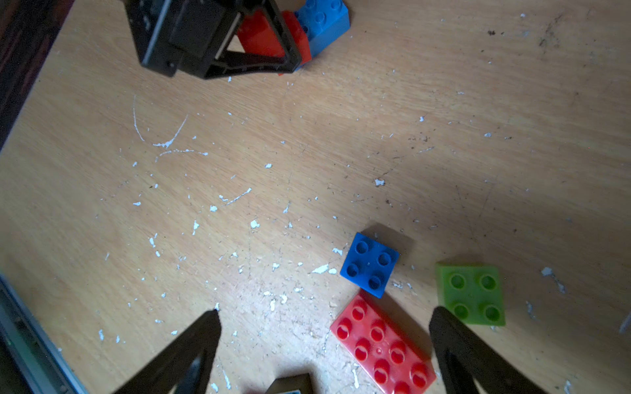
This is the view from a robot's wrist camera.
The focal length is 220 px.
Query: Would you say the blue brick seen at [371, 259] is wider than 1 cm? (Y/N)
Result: Y
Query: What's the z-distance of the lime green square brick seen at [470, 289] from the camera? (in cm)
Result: 13.4 cm
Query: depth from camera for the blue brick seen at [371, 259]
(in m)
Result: 0.154 m
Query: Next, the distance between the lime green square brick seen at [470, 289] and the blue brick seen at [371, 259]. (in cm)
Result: 6.0 cm
